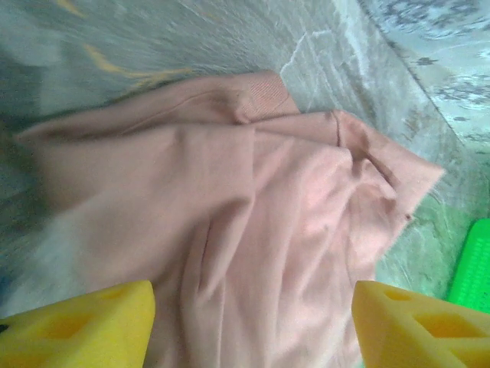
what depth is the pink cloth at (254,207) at 14.3 cm
